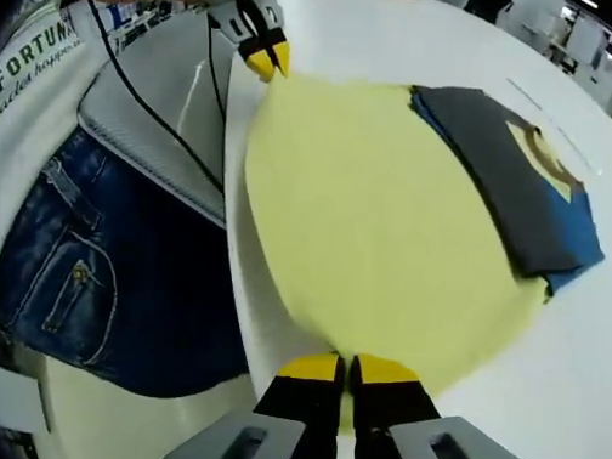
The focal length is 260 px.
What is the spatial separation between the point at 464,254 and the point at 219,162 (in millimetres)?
278

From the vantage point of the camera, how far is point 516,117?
0.28m

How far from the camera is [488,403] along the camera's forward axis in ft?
0.41

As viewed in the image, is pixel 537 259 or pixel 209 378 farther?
pixel 209 378

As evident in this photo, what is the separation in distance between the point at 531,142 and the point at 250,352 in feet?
1.37

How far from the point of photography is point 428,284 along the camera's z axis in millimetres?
168

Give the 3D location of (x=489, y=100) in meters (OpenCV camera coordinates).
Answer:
(0.286, -0.214, 0.297)

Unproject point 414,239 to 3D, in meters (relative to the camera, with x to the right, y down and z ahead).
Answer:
(0.085, 0.008, 0.189)

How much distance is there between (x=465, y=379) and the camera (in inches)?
5.54

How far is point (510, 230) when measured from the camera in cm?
18.2

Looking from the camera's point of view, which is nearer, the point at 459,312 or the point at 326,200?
the point at 459,312

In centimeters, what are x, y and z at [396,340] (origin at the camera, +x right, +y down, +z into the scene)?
(5.5, 7.1, 14.5)

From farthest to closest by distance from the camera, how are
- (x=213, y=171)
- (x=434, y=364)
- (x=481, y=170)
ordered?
(x=213, y=171) > (x=481, y=170) > (x=434, y=364)

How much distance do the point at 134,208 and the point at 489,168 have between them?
1.118 ft

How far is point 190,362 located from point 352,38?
644mm

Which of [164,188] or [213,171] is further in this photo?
[213,171]

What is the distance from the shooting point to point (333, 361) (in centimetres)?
9.7

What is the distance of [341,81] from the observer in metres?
0.34

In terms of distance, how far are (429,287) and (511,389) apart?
0.12m

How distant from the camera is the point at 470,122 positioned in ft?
0.85

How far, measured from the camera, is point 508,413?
11.6cm

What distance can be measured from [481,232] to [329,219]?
0.14 meters

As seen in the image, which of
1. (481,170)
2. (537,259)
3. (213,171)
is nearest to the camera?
(537,259)
